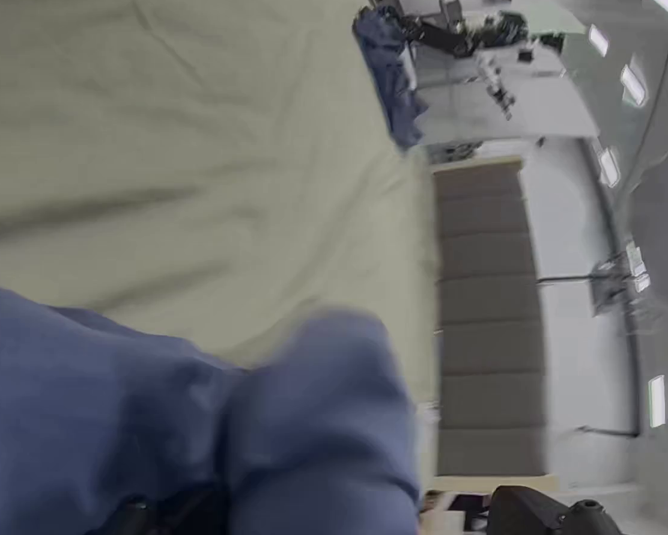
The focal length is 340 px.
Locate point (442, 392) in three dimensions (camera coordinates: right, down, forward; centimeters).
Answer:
(32.6, 37.1, 93.8)

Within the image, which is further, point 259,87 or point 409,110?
point 409,110

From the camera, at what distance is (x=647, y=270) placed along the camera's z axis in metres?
1.04

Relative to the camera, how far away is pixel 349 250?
37.0 cm

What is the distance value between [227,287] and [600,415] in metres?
5.29

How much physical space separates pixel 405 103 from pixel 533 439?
931 mm

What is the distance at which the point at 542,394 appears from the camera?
812 mm

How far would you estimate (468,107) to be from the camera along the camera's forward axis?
2.81 m

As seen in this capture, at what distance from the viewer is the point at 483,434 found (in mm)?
835

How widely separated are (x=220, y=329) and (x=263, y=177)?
0.361 feet

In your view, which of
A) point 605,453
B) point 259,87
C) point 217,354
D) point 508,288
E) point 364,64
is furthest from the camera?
point 605,453

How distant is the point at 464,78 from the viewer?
303.6 cm

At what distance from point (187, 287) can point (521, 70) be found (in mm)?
3876

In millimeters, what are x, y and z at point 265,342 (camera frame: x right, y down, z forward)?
(-43, 46, 207)

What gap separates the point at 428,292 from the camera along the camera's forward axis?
860 mm

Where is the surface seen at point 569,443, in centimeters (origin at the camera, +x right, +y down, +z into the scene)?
(324.3, 227.7, 346.0)

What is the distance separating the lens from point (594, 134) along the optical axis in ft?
7.09

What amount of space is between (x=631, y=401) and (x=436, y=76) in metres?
4.88

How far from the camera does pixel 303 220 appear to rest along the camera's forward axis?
276 mm

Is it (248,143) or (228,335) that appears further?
(248,143)

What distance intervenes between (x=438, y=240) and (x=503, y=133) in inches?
78.34

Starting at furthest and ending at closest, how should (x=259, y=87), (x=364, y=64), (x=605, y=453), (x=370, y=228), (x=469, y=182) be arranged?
(x=605, y=453) → (x=469, y=182) → (x=364, y=64) → (x=370, y=228) → (x=259, y=87)

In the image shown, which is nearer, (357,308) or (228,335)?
(228,335)
